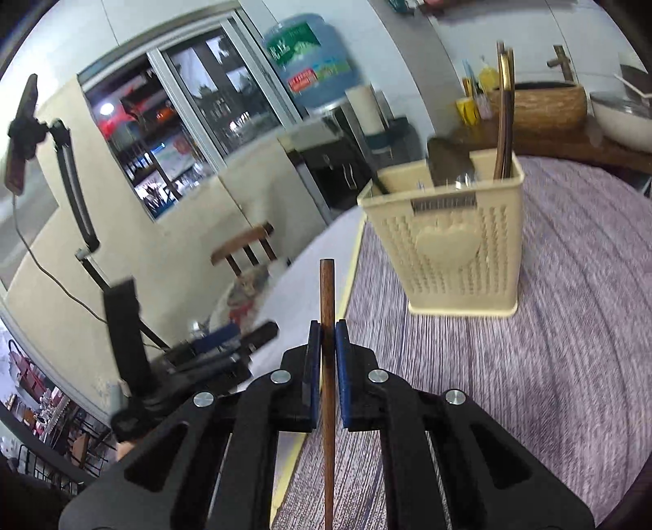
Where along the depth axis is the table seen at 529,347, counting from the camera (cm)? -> around 17.2 centimetres
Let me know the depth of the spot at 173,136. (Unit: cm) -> around 84.6 centimetres
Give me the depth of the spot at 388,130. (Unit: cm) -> around 71.6 centimetres
